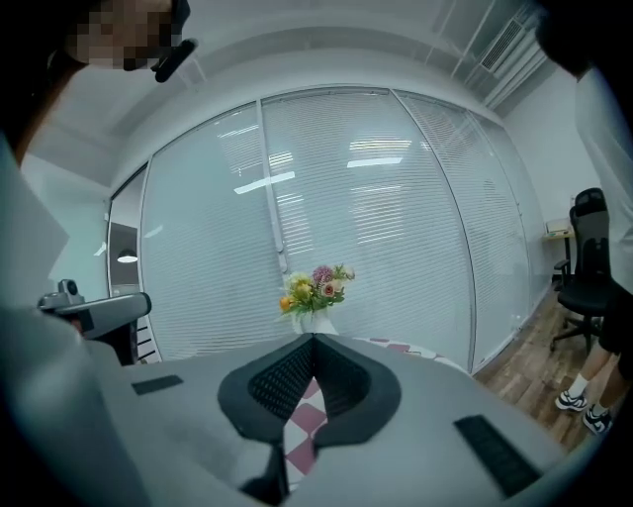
Input: Depth of the flowers near [316, 287] from the viewer? Measure in cm. Round it. Return JSON.
Output: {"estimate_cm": 47}
Input: Where along the depth axis is the surface at [211, 284], counting from the camera? Measure in cm. Round it. Return JSON.
Output: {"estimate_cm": 69}
Input: distance camera the surface at [182, 227]
Measure in cm. Round it. Return JSON.
Output: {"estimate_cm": 70}
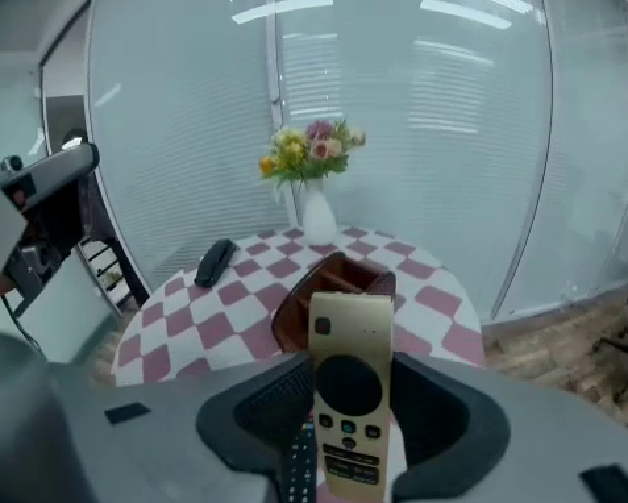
Input: Depth of the remote control near [353, 399] from the viewer? Measure in cm. Round it. Return JSON.
Output: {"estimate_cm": 9}
Input: Where along the depth axis is the surface at [523, 188], counting from the camera? Measure in cm. Round it. Return JSON.
Output: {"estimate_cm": 52}
Input: distance camera the surface at [304, 354]
Measure in cm. Round it. Return JSON.
Output: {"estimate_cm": 10}
